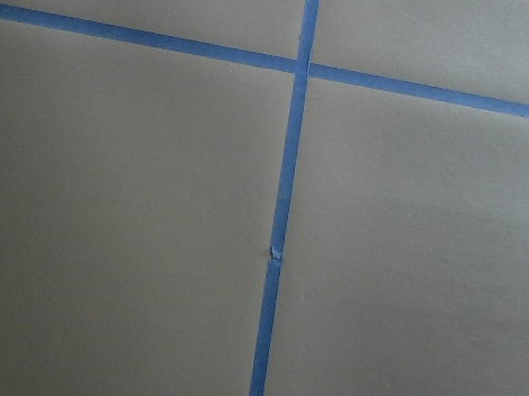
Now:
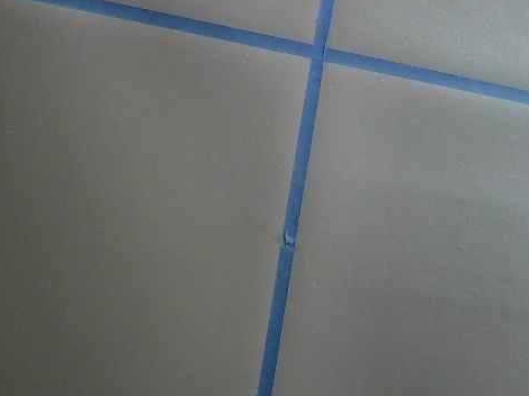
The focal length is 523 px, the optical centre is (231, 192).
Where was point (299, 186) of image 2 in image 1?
[285, 200]
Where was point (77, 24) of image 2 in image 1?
[61, 44]
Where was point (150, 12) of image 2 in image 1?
[133, 31]
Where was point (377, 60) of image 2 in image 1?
[361, 74]
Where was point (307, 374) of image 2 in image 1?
[296, 388]
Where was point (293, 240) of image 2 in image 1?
[279, 254]
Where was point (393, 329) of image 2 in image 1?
[381, 341]
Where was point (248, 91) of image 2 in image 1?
[232, 108]
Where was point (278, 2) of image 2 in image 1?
[261, 19]
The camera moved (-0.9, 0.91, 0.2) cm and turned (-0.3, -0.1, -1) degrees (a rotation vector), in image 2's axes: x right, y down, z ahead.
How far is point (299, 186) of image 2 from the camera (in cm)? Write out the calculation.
Same point in image 1: (285, 200)
Lens distortion: small
Without the rotation = (285, 200) rotated by (0.3, 0.1, 1) degrees = (286, 198)
Parallax in x = 286 - 299 = -13 px
Pixels from centre = 286 - 231 = 55 px
Depth = (focal length · move right - pixels from centre · move ahead) / parallax = (523 · (-0.9) - 55 · 0.2) / (-13) = (-470.7 - 11) / (-13) = -481.7 / (-13) = 37.1 cm
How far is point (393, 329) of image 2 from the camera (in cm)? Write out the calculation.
Same point in image 1: (381, 341)
Lens distortion: small
Without the rotation = (381, 341) rotated by (0.3, 0.1, 1) degrees = (379, 341)
Parallax in x = 379 - 393 = -14 px
Pixels from centre = 379 - 231 = 148 px
Depth = (focal length · move right - pixels from centre · move ahead) / parallax = (523 · (-0.9) - 148 · 0.2) / (-14) = (-470.7 - 29.6) / (-14) = -500.3 / (-14) = 35.7 cm
